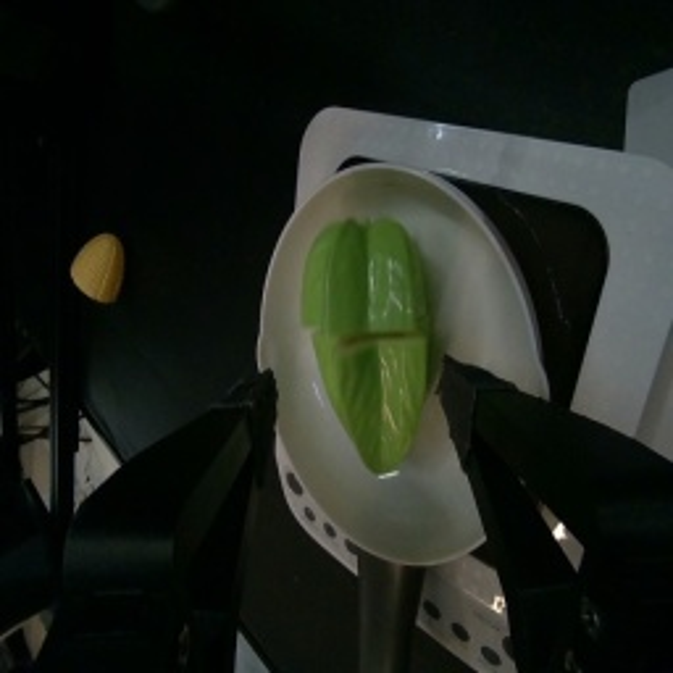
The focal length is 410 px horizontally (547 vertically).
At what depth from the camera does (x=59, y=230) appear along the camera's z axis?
36.8 centimetres

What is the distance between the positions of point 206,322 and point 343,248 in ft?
0.558

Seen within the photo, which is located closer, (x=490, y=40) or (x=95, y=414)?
(x=490, y=40)

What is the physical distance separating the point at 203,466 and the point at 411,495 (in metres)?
0.106

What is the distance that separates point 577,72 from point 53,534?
59.0 centimetres

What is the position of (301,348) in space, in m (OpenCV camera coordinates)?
(-0.016, 0.004, 0.178)

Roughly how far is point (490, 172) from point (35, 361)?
54.8cm

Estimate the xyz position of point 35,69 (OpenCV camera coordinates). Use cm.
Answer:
(-23.4, -15.3, 31.5)

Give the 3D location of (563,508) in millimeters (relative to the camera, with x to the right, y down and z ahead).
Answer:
(44, 26, 80)

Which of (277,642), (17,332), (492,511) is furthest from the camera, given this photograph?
(17,332)

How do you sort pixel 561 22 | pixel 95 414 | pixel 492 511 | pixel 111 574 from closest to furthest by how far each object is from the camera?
pixel 111 574
pixel 492 511
pixel 561 22
pixel 95 414

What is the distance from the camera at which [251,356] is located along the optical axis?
26.3 cm

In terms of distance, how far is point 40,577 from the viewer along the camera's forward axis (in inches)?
18.75

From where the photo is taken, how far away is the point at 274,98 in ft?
0.740

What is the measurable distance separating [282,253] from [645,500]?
0.122 m

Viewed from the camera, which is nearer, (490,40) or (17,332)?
(490,40)

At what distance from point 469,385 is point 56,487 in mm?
509

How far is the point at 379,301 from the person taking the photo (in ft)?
0.480

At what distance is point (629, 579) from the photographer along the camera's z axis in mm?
69

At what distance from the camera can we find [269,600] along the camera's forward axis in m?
0.288

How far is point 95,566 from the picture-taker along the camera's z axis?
70 millimetres

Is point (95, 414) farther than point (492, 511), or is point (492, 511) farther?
point (95, 414)

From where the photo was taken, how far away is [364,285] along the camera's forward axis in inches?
5.77
